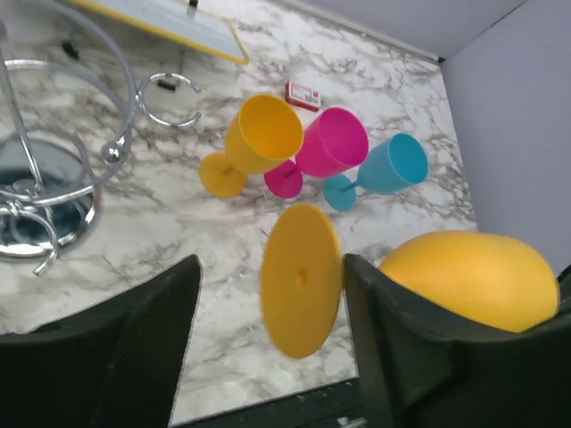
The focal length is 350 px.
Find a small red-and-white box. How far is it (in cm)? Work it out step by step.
Position in the image: (300, 95)
Endpoints: (285, 91), (320, 103)
Size in pixels = sqrt((320 - 285)**2 + (103 - 91)**2) = 37 px
Real size ~ 7.2 cm
Distance = focal length * real size / size in pixels = 350 * 7.2 / 37 = 68.1 cm
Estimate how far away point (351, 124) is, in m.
0.48
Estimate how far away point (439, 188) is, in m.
0.81
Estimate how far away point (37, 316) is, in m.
0.38
